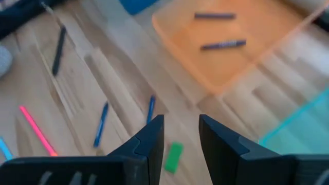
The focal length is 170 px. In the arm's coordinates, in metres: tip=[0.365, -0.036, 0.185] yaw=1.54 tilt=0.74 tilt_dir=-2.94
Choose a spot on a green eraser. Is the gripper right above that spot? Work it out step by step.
Green eraser: pixel (174, 156)
Going straight down, the gripper lands at: (197, 142)
Offset right in the picture ≈ -0.039 m
Offset up in the picture ≈ -0.023 m
Picture right, in the arm's axes = (cos(yaw), sin(yaw)) = (cos(1.54), sin(1.54)) = (0.031, 1.000)
Picture up, in the arm's axes = (-sin(yaw), cos(yaw)) = (-1.000, 0.031)
Move = offset right × picture right + offset up × picture up = -0.039 × (0.031, 1.000) + (-0.023) × (-1.000, 0.031) = (0.022, -0.040) m
Target = tip + move = (0.365, -0.036) + (0.022, -0.040) = (0.387, -0.076) m
Length of the move = √(0.022² + (-0.040)²) = 0.046 m
Lined up (within 0.02 m)? 0.046 ≥ 0.02, so no
